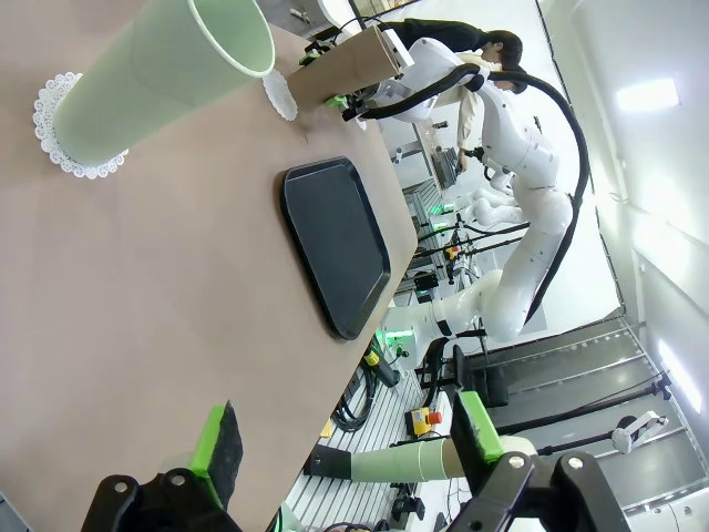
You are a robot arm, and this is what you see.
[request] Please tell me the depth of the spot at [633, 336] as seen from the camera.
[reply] 3612 mm.
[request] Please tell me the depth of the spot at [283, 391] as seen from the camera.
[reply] 417 mm.
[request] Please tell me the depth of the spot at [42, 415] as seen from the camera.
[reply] 175 mm.
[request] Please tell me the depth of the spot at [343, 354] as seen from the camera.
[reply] 588 mm.
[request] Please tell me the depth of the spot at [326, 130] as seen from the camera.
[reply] 852 mm.
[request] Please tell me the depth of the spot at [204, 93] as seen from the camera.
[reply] 204 mm.
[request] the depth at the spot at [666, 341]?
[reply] 3293 mm.
